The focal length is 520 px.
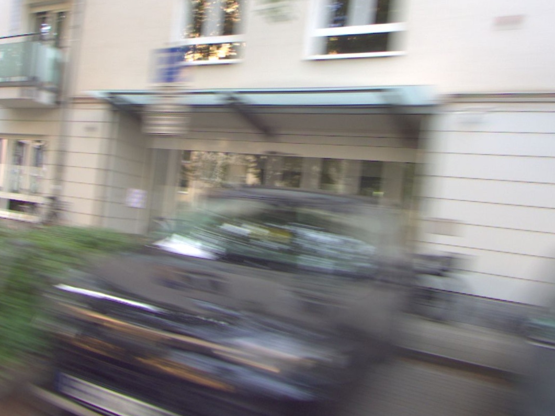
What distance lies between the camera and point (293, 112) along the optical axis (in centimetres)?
897

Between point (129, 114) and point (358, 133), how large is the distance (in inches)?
181

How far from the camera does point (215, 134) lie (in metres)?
11.2

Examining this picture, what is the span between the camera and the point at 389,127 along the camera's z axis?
372 inches

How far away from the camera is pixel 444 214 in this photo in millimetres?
8042

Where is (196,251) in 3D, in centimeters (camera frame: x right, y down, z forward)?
(-57, 30, 358)

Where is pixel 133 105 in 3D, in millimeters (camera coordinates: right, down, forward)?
(-2946, -2015, 10348)

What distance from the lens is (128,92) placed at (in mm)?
9464

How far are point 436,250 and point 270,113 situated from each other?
3.48m

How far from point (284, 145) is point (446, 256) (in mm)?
4006

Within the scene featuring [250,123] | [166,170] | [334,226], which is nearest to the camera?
[334,226]

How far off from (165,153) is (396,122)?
6152mm

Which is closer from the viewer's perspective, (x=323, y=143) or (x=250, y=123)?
(x=250, y=123)

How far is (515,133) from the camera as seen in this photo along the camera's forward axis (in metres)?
7.75

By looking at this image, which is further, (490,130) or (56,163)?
(56,163)

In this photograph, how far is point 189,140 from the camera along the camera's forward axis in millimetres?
11496

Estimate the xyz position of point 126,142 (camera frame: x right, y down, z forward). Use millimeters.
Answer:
(-3324, -1383, 11103)

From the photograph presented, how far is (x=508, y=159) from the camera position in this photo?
776 cm

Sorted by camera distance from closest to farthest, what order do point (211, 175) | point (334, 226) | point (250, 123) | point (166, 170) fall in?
1. point (334, 226)
2. point (250, 123)
3. point (166, 170)
4. point (211, 175)

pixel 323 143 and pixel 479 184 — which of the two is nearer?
pixel 479 184

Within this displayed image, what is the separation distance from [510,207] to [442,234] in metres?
0.95

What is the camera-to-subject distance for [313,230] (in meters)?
5.71

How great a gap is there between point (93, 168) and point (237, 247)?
783 cm
